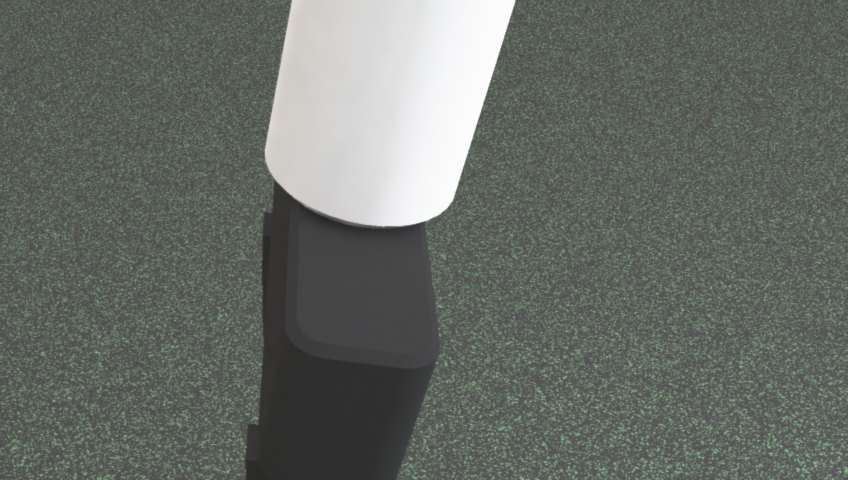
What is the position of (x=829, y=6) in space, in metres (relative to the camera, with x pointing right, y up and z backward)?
(1.076, 0.620, -2.862)

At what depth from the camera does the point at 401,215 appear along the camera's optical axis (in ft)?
0.730

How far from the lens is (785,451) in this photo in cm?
95.0

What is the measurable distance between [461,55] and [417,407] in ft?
0.222

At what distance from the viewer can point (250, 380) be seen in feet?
3.481

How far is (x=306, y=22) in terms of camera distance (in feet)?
0.673

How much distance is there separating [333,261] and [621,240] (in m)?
1.206

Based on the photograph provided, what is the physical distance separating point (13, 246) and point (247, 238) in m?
0.294

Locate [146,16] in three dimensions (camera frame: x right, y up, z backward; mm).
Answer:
(-701, 564, -2723)

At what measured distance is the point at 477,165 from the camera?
1662mm

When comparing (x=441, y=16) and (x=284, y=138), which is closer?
(x=441, y=16)

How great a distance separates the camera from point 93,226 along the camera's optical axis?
143.0 centimetres

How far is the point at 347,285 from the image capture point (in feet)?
0.688

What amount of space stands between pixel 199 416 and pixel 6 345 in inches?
10.46

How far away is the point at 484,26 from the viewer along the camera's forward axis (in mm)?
202

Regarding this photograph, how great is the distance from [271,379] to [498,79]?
1.975 meters

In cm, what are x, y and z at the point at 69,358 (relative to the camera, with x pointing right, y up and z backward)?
(-36.2, -12.1, -110.1)

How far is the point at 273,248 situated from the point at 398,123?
6.6cm

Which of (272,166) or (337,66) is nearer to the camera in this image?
(337,66)

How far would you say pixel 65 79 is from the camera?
2141 mm
